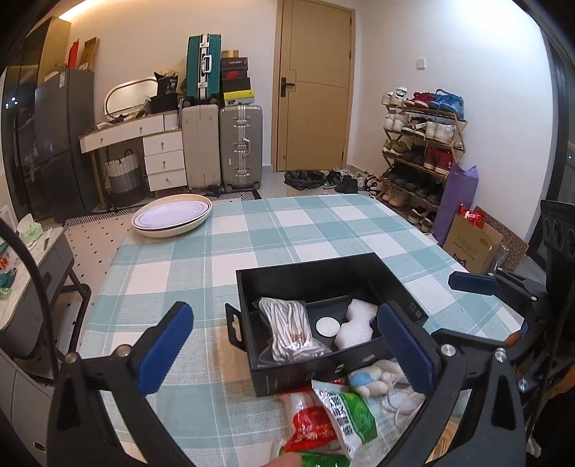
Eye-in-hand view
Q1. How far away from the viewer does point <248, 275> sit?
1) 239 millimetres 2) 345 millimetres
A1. 1)

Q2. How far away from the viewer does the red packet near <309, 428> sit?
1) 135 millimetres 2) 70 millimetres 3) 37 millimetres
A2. 1)

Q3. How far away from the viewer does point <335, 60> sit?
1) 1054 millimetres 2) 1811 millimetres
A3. 2)

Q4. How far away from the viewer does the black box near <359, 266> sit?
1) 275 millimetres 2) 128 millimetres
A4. 1)

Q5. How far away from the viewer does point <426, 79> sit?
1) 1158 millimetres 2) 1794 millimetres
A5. 1)

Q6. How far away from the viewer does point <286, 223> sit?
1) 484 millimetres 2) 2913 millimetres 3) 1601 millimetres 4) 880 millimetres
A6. 1)

